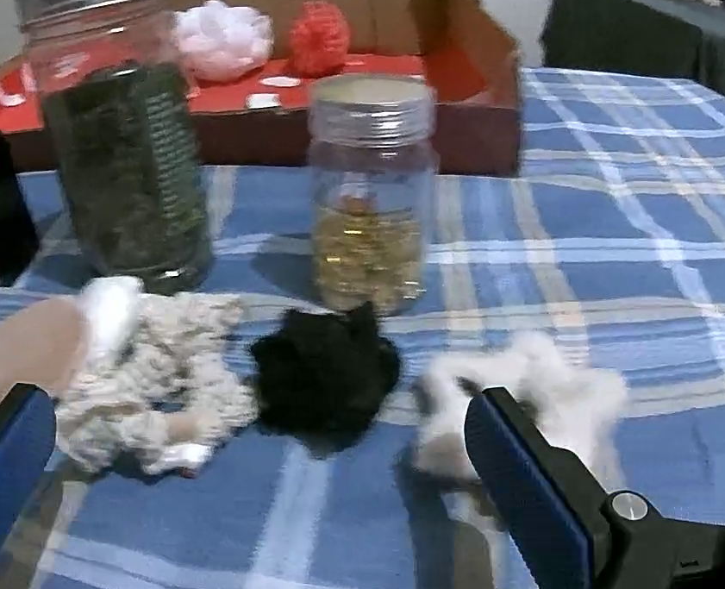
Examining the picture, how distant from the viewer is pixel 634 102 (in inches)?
15.26

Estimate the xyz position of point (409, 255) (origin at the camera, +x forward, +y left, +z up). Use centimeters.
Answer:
(18.6, -1.6, 1.3)

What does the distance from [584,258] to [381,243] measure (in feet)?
0.32

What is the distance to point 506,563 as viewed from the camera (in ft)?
0.39

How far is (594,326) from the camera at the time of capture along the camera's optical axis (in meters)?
0.18

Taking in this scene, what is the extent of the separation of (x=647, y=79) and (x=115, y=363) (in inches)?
20.19

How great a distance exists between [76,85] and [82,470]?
0.12 metres

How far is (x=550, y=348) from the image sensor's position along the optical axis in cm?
16.1

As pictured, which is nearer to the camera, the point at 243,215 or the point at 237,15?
the point at 243,215

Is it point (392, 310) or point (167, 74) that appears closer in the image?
point (167, 74)

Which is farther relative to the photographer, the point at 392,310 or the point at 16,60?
the point at 16,60

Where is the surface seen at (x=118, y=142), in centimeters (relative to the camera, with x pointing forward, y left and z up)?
(15.9, 8.1, 5.1)

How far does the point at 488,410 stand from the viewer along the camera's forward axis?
0.11 m

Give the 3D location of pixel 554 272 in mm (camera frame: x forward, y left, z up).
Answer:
(208, -79, 7)

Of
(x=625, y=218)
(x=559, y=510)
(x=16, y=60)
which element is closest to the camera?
(x=559, y=510)

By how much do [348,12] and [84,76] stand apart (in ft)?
1.22

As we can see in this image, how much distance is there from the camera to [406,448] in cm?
14.8

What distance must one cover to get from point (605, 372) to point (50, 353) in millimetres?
168

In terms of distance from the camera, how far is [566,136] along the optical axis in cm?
32.5

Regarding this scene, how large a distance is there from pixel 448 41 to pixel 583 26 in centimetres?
77.9

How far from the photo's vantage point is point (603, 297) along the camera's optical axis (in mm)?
193

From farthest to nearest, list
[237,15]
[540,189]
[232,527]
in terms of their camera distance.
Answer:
1. [237,15]
2. [540,189]
3. [232,527]

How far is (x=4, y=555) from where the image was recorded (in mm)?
108
